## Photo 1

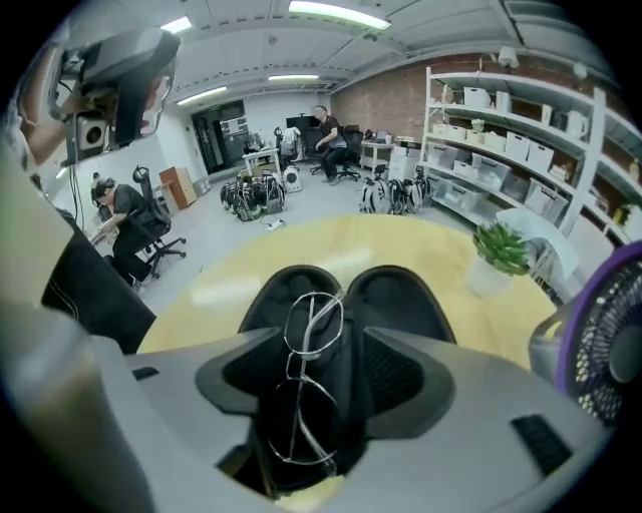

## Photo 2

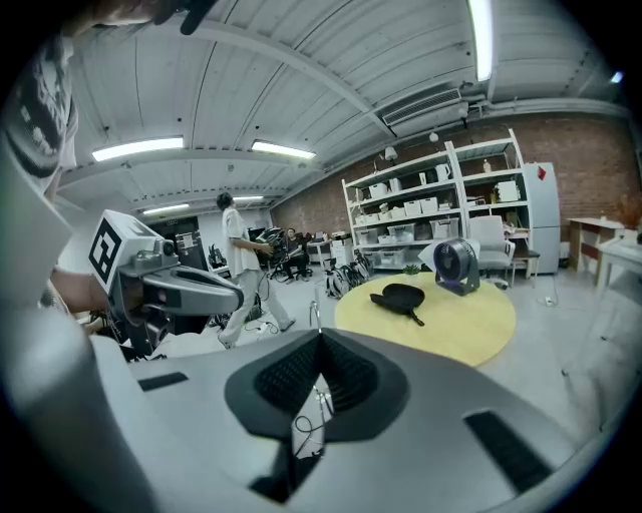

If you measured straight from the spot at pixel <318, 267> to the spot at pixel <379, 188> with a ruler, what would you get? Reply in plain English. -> Just about 2.73 meters.
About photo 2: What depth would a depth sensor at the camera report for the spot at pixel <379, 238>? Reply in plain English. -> 2.57 meters, roughly.
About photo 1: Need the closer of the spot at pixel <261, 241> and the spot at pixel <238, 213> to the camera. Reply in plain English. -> The spot at pixel <261, 241> is the nearer one.
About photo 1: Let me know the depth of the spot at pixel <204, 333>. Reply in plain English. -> Depth: 0.13 meters.
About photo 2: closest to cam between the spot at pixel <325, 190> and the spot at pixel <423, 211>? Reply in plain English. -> the spot at pixel <423, 211>
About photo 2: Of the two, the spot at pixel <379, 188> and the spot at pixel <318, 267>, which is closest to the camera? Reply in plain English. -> The spot at pixel <379, 188> is closer to the camera.
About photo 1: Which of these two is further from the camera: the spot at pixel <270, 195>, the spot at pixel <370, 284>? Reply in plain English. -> The spot at pixel <270, 195> is the farther one.
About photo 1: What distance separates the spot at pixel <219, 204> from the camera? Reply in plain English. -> It's 2.50 meters away.
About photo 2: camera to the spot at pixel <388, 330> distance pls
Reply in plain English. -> Approximately 0.36 meters.
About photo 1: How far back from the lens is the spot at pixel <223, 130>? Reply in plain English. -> Approximately 3.81 meters.
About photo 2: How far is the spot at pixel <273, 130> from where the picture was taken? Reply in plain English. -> About 2.03 meters.
